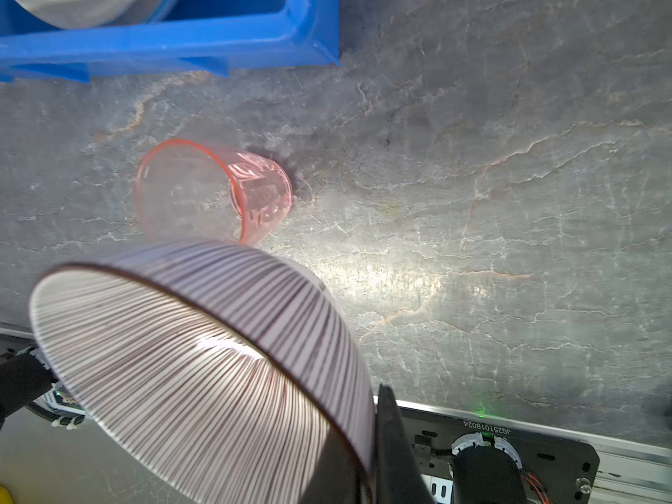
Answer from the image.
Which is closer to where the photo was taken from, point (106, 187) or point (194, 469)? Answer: Pretty sure it's point (194, 469).
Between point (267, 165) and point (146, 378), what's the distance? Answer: Roughly 6.7 inches in a straight line.
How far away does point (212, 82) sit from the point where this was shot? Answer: 10.3 inches.
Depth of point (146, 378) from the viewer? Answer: The depth is 4.9 inches.
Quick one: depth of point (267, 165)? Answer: Around 9.6 inches.
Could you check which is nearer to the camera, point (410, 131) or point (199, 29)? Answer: That's point (199, 29).
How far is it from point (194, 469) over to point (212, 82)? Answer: The distance is about 10.6 inches.
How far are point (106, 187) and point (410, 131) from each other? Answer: About 13.2 inches, straight-line.
